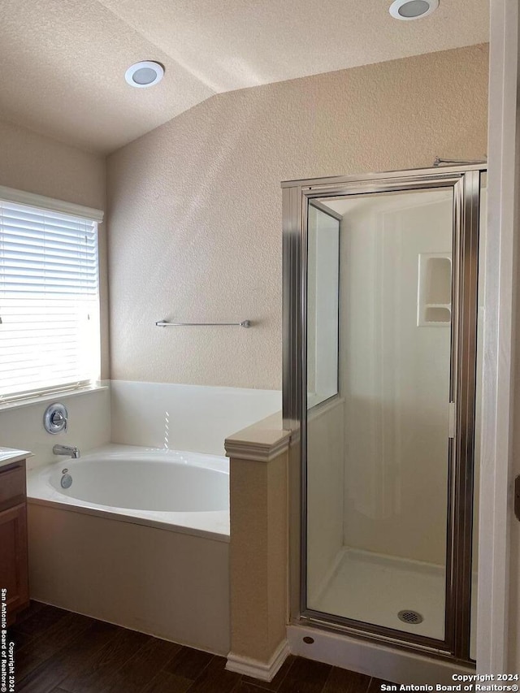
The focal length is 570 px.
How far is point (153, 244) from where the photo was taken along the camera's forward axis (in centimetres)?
344

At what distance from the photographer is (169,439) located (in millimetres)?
3463

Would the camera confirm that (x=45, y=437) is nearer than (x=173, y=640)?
No

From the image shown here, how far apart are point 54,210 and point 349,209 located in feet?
5.64

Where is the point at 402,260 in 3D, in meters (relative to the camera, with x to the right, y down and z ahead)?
(0.65, -0.40, 2.59)

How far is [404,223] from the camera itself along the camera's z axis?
94.8 inches

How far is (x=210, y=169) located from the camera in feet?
10.6

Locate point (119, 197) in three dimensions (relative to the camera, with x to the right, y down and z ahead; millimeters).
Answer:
(-874, -932, 3525)

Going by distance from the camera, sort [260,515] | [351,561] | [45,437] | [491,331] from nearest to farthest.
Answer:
[491,331]
[260,515]
[351,561]
[45,437]

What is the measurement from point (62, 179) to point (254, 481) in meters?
2.16

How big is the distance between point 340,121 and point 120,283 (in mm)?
1649

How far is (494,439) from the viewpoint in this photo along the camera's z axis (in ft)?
3.46

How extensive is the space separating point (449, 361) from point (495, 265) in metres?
1.05

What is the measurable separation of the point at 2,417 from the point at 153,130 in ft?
6.10

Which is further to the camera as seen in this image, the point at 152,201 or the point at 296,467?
the point at 152,201

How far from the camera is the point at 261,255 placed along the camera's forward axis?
123 inches

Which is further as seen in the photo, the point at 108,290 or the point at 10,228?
the point at 108,290

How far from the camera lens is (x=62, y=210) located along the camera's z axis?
319 centimetres

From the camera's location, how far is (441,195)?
2.02 metres

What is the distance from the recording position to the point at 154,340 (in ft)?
11.4

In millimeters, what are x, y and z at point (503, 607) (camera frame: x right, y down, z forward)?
(450, 482, 1045)

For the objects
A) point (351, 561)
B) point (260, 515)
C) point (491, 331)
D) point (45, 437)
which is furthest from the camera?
point (45, 437)

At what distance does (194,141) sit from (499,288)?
2614mm
